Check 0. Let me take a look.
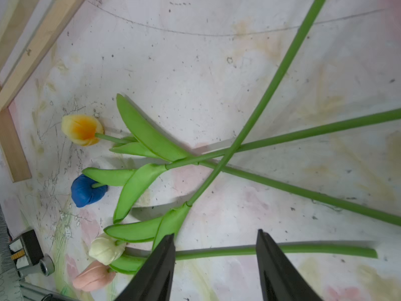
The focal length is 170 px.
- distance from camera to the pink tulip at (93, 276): 235 millimeters
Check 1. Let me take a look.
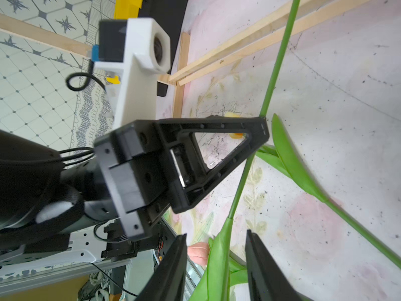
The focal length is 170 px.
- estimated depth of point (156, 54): 136 millimeters
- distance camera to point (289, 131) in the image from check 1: 205 millimeters
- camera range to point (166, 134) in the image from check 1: 121 millimeters
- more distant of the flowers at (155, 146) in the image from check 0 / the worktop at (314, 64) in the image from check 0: The flowers
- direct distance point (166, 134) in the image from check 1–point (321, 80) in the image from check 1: 181 millimeters
